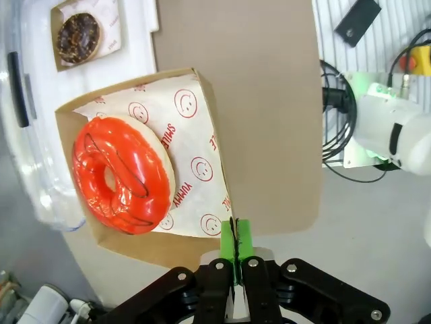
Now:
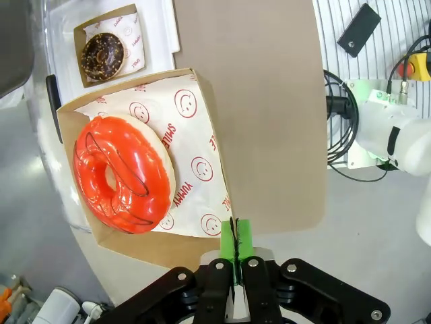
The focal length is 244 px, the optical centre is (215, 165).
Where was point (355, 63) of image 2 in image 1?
[354, 54]
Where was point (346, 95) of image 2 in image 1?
[343, 87]
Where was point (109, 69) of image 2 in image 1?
[83, 51]
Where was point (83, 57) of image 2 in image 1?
[58, 39]
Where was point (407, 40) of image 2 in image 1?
[408, 33]
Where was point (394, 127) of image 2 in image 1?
[395, 124]
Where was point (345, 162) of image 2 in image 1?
[341, 160]
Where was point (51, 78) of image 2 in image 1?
[12, 55]
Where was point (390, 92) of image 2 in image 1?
[391, 85]
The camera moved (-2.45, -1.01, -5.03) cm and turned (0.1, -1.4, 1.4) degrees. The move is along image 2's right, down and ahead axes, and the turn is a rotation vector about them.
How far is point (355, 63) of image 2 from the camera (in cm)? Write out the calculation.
In image 1: (354, 54)
Lens distortion: too large to triangulate
Estimated depth ≈ 50.4 cm
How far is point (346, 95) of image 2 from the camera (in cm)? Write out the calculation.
In image 1: (343, 87)
Lens distortion: too large to triangulate
Estimated depth ≈ 52.9 cm
